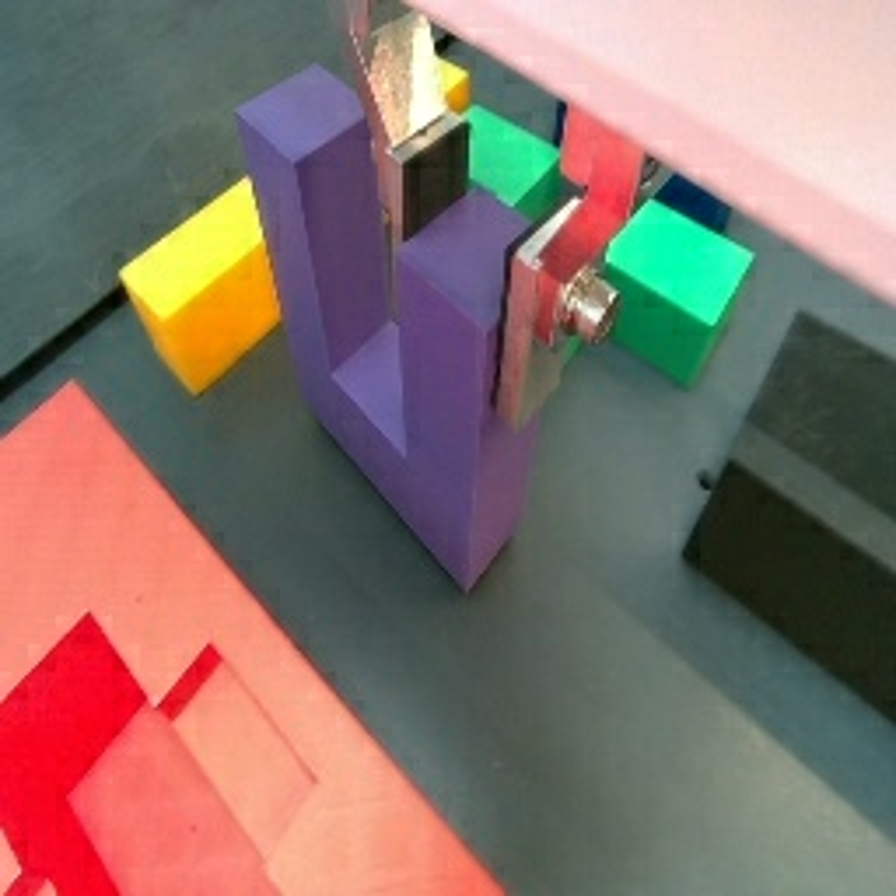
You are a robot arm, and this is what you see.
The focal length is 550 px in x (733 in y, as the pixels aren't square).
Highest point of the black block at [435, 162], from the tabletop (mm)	114
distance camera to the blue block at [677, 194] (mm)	283
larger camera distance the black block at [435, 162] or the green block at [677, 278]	green block
